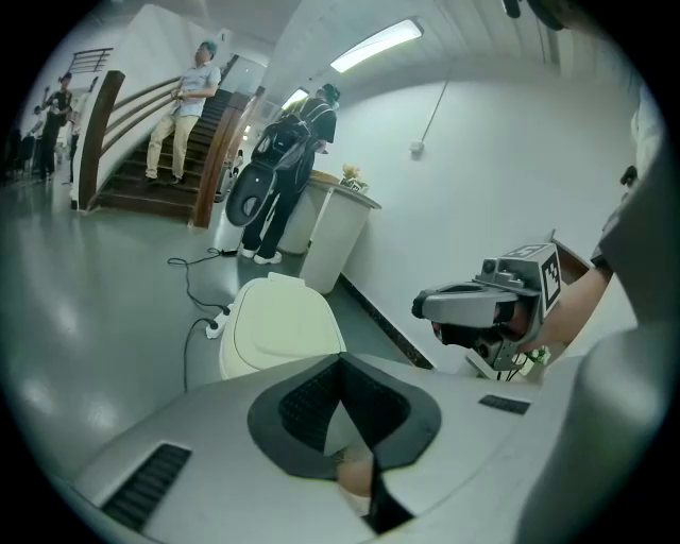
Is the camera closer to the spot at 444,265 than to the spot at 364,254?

yes

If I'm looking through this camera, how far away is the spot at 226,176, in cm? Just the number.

222

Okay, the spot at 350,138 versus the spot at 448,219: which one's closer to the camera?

spot at 448,219

